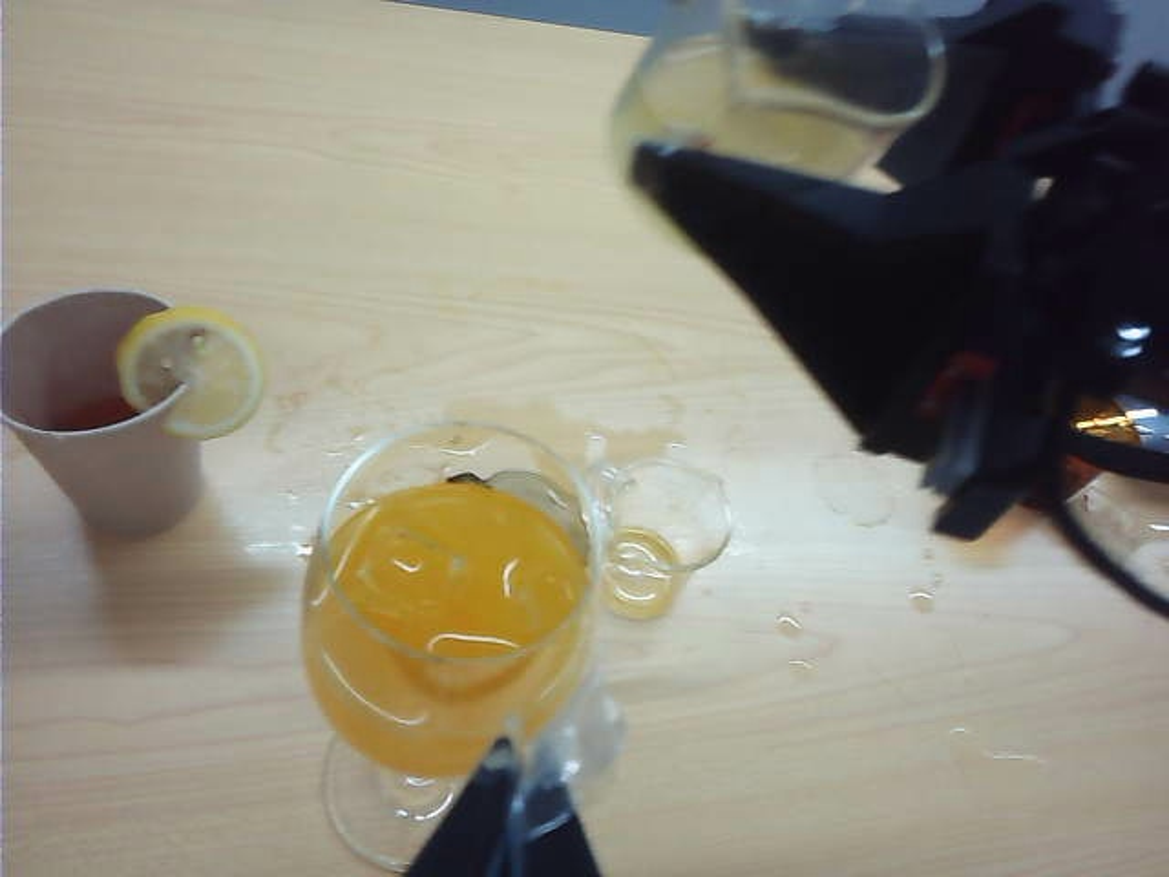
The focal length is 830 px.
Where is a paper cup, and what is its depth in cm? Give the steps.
Location: (132, 479)
Endpoints: (71, 295), (123, 533)
Size in pixels = sqrt((123 - 71)**2 + (533 - 295)**2) = 244 px
Physical size ~ 10.5 cm
Depth = focal length * physical size / size in pixels = 830 * 10.5 / 244 = 35.7 cm
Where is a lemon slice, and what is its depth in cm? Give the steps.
Location: (196, 348)
Endpoints: (189, 307), (189, 437)
Size in pixels = 437 - 307 = 130 px
Physical size ~ 5.1 cm
Depth = focal length * physical size / size in pixels = 830 * 5.1 / 130 = 32.6 cm
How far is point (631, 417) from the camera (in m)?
0.486
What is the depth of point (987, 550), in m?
0.486
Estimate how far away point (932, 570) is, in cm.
46.9
